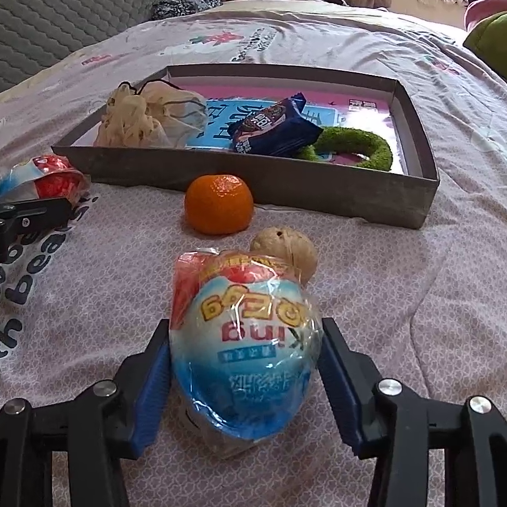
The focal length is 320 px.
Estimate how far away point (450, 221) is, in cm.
18.7
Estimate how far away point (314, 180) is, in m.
0.188
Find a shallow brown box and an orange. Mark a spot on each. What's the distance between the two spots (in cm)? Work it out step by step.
Shallow brown box: at (382, 197), depth: about 18.2 cm
Orange: at (218, 202), depth: about 17.4 cm
Offset across the image: about 9.9 cm
Depth offset = 18.2 - 17.4 = 0.8 cm
Straight-line distance = sqrt(offset across the image^2 + depth offset^2) = sqrt(9.9^2 + 0.8^2) = 9.9 cm
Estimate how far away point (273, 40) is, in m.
0.533
